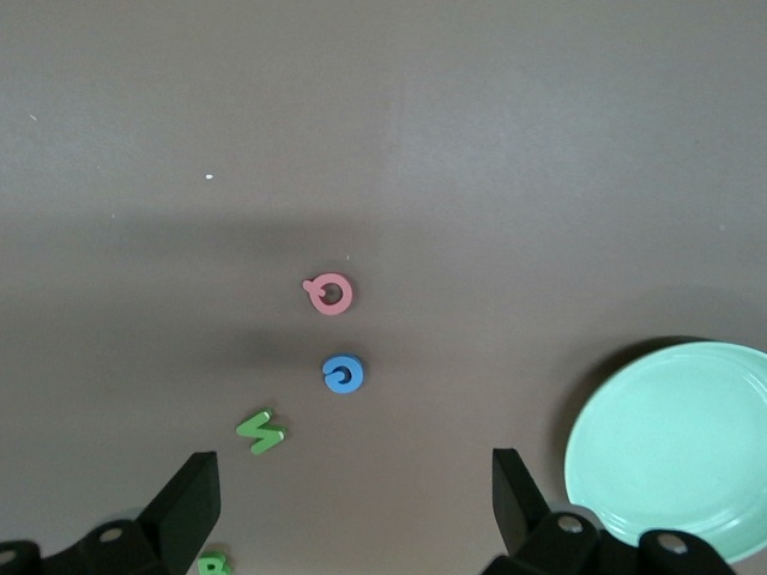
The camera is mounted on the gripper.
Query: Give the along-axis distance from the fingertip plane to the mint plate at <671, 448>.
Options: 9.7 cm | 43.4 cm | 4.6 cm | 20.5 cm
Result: 20.5 cm
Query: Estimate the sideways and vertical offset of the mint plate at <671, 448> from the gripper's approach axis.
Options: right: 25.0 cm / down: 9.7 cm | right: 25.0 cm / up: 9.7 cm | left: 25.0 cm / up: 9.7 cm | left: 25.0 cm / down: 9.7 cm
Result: right: 25.0 cm / down: 9.7 cm
